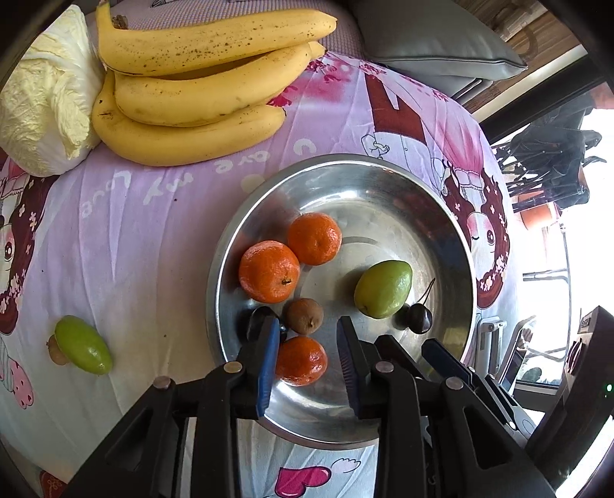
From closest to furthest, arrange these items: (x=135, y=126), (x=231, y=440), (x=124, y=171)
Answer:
(x=231, y=440) → (x=135, y=126) → (x=124, y=171)

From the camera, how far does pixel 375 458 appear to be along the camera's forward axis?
6.47 inches

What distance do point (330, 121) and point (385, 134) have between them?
0.207 feet

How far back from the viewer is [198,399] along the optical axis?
67 mm

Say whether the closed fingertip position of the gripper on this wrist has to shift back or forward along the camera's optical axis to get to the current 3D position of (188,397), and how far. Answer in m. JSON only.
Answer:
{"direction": "back", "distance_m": 0.064}

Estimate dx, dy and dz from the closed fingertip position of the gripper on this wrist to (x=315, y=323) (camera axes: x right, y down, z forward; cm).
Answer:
(0.7, 0.6, 2.6)

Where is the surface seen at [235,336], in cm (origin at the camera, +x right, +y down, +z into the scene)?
(-4.6, 4.7, 14.2)

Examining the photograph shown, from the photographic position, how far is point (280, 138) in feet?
0.61

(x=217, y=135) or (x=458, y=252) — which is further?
(x=458, y=252)

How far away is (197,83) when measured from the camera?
0.364 ft

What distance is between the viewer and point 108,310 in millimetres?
129

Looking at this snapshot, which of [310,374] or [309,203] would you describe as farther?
[309,203]

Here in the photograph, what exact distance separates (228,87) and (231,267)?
12.3cm

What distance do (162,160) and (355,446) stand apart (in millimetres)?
266

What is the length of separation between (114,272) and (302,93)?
0.24m

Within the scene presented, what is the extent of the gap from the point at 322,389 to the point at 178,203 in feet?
0.60

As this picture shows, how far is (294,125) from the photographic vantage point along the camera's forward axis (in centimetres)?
19.0

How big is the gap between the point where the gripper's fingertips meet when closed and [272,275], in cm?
3.4

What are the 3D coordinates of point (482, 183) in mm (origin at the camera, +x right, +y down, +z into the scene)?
(251, -114, 252)

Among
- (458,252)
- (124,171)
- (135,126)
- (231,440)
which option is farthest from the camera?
(458,252)

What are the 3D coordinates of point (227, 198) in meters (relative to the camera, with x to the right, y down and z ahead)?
(-0.059, -0.049, 0.164)

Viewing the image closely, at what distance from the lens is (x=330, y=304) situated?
7.03 inches

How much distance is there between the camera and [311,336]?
17.1cm

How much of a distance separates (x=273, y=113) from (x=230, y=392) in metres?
0.20

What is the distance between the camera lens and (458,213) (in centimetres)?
22.5

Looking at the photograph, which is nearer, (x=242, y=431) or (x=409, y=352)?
(x=242, y=431)

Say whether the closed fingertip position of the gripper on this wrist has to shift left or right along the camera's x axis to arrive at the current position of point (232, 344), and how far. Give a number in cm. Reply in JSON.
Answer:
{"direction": "left", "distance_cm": 4.6}
